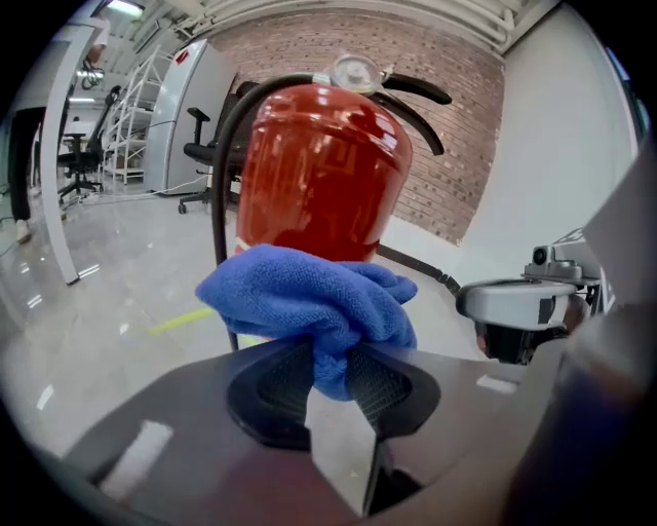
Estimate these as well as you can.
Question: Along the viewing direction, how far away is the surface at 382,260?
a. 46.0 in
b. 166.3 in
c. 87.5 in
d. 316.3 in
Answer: a.

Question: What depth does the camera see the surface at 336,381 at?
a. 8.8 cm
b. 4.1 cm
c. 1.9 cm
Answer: a.

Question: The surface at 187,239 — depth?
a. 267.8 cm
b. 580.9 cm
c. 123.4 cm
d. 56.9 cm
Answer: d.

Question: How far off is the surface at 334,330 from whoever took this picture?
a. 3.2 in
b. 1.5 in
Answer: a.

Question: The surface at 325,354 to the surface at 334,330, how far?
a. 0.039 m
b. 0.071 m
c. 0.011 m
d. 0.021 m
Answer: d.

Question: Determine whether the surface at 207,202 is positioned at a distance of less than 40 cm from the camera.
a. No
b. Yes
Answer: a.

